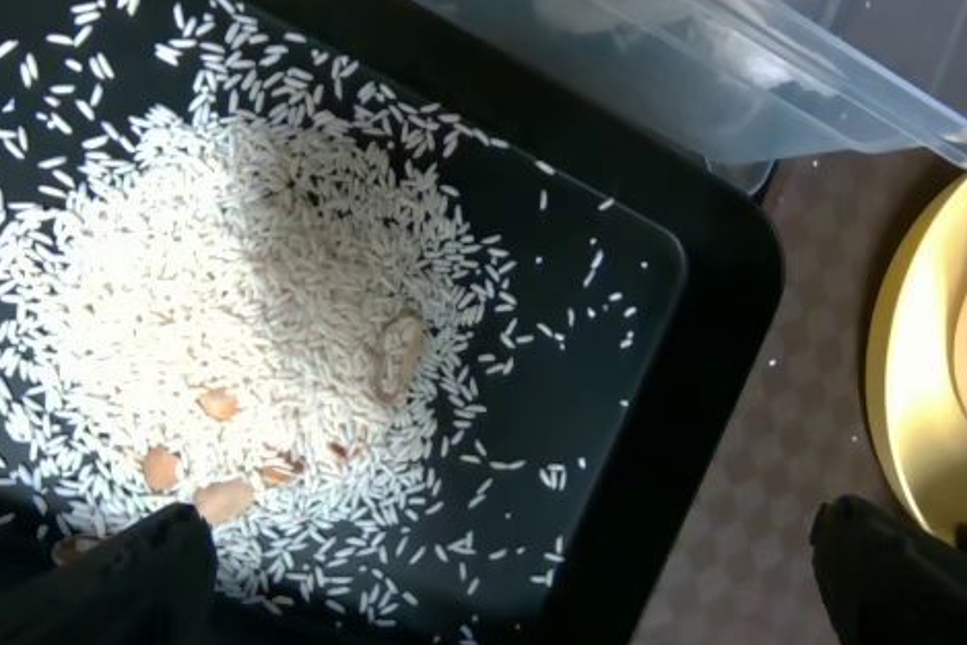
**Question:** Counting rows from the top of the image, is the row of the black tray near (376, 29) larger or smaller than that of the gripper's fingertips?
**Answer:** smaller

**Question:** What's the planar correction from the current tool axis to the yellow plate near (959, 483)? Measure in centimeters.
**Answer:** right by 18.6 cm, down by 11.5 cm

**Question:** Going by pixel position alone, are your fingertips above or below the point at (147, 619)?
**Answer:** above

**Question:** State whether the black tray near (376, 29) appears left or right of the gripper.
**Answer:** left

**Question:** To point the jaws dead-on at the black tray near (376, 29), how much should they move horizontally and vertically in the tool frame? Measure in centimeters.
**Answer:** left by 3.7 cm, up by 5.8 cm

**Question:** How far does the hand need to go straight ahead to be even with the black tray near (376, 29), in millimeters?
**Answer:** 134 mm

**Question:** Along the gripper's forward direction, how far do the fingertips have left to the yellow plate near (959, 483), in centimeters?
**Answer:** 14.2 cm

